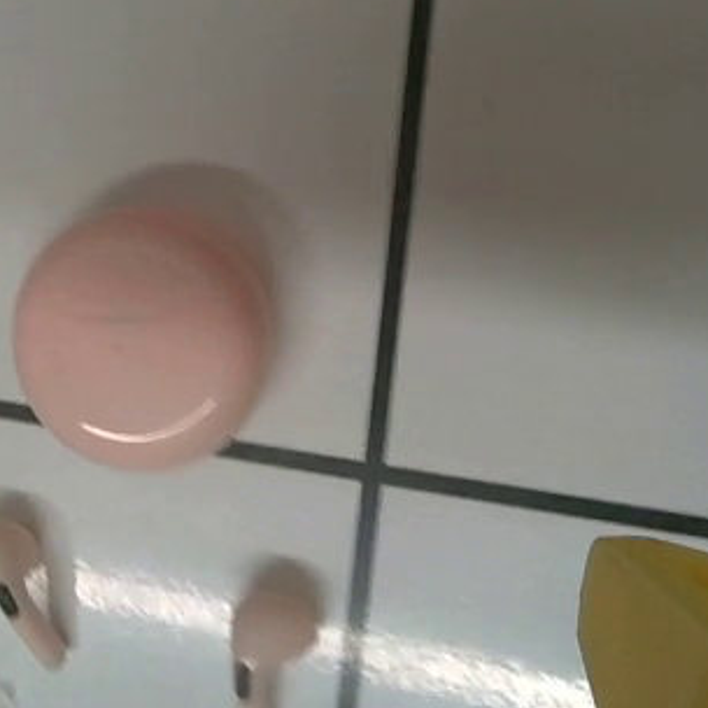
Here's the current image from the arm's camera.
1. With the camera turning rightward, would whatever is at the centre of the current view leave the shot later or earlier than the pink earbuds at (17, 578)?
later
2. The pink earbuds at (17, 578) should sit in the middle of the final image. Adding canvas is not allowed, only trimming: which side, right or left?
right
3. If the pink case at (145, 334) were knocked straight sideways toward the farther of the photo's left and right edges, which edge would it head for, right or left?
right
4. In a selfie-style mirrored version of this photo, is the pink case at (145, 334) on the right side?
yes
